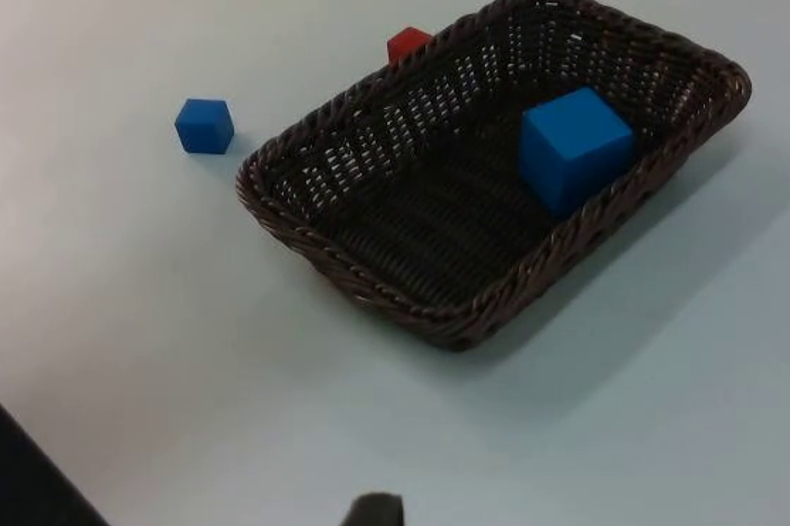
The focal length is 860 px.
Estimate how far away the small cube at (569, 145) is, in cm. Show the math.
Physical size ≈ 6.9 cm
Edges: (527, 180), (613, 111)
Size in the image = √((613 - 527)² + (180 - 111)²) = 110 px
Distance = focal length × physical size / size in the image = 860 × 6.9 / 110 = 53.9 cm
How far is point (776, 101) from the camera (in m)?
0.636
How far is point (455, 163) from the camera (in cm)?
59.5
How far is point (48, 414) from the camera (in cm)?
48.1
